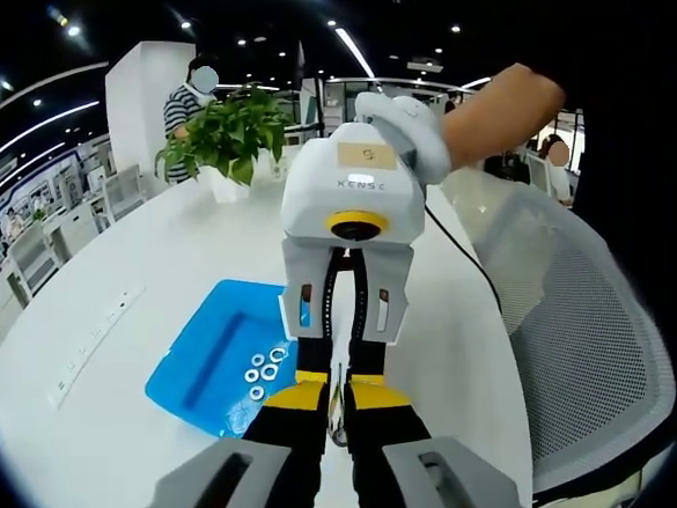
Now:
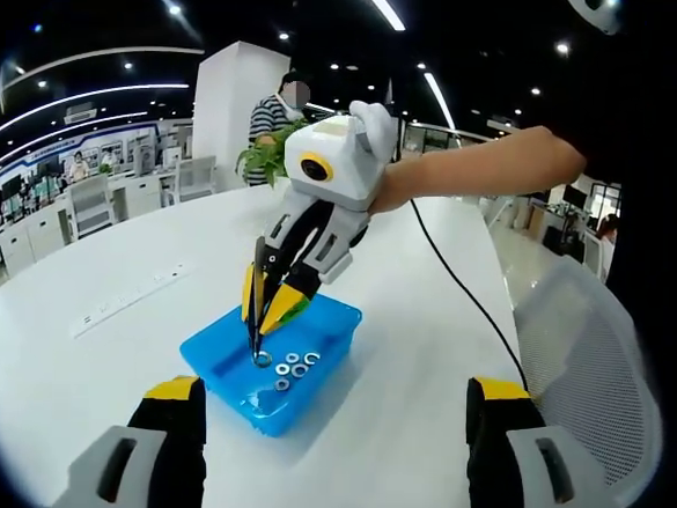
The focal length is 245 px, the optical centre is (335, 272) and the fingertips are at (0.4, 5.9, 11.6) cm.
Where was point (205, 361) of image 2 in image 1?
[174, 394]
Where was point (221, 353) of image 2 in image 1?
[188, 379]
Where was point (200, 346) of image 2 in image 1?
[165, 379]
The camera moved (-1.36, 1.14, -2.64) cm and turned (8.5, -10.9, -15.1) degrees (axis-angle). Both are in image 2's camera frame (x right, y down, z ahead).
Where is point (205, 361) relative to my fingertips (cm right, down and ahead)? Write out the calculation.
In image 1: (174, 394)
Lens distortion: too large to triangulate
Depth by eye ~ 22.0 cm
Right of the camera ~ -13.7 cm
Down from the camera ~ 9.4 cm
From the fingertips = (right, down, depth) - fingertips = (-13.7, 9.4, 22.0) - (0.4, 5.9, 11.6) = (-14.1, 3.5, 10.4) cm
Between the fingers? no
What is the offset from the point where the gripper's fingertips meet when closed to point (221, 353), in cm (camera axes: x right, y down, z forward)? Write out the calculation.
In image 1: (188, 379)
Lens distortion: significant, but it mostly cancels in the depth
Corrected for the turn = (188, 379) rotated by (-8.5, 10.9, 15.1) degrees = (213, 376)
Disparity in y = 376 - 353 = 23 px
Pixels from centre = 376 - 272 = 104 px
Depth = (focal length * move down - pixels from centre * move ahead) / disparity = (245 * 1.14 - 104 * (-2.64)) / 23 = (279.3 - (-274.56)) / 23 = 553.86 / 23 = 24.1 cm
Right of the camera ~ -12.6 cm
Down from the camera ~ 9.0 cm
From the fingertips = (right, down, depth) - fingertips = (-12.6, 9.0, 24.1) - (0.4, 5.9, 11.6) = (-13.0, 3.1, 12.5) cm
Between the fingers? no
